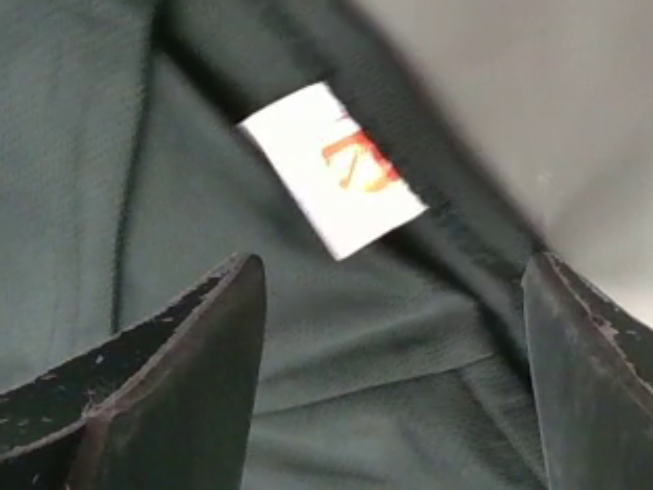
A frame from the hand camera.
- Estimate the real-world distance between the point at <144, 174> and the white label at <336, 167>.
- 4 cm
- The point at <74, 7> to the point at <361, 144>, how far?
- 5 cm
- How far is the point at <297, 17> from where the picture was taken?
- 13 cm
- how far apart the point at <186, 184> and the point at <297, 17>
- 4 cm
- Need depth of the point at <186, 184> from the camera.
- 16 cm
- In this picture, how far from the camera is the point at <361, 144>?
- 14 cm
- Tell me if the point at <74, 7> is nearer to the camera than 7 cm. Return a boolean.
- false
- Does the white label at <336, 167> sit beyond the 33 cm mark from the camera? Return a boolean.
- false
